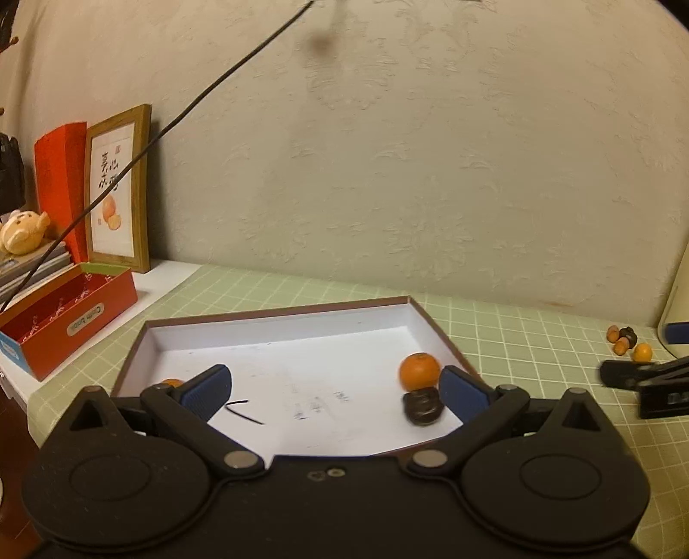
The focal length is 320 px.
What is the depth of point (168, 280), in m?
0.53
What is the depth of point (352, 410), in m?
0.28
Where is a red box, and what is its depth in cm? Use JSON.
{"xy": [65, 329], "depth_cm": 31.5}
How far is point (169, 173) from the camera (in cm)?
55.9
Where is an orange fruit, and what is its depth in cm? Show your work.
Position in the image: (420, 369)
Endpoints: (399, 375), (440, 366)
Size in the image = √((440 − 399)² + (375 − 366)²) = 42 px
Actual size ≈ 4.0 cm
Depth = focal length × actual size / size in the image = 320 × 4.0 / 42 = 30.5 cm
